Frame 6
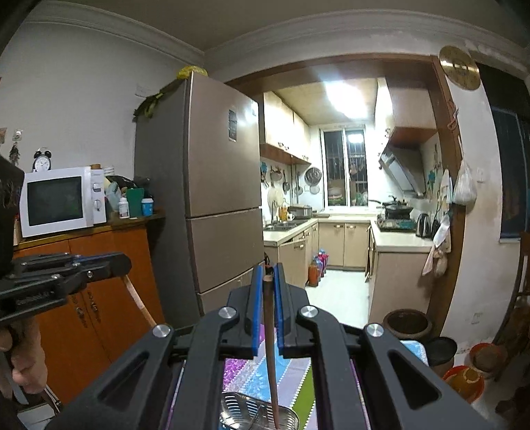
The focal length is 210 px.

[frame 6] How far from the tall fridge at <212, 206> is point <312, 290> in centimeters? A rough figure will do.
196
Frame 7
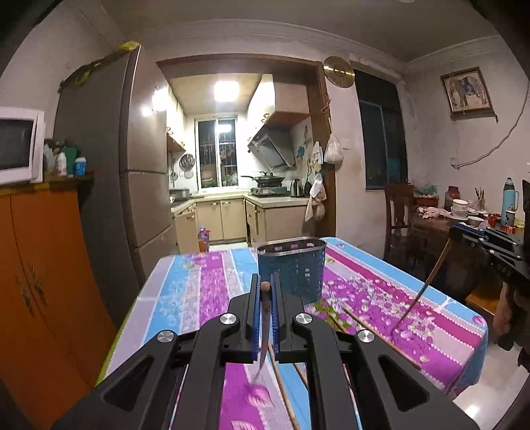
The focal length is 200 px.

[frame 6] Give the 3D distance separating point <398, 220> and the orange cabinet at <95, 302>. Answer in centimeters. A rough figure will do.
236
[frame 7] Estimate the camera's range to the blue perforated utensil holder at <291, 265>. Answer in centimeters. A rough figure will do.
39
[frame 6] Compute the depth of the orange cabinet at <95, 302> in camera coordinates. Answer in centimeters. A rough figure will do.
63
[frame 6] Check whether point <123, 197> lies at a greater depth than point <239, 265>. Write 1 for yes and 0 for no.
0
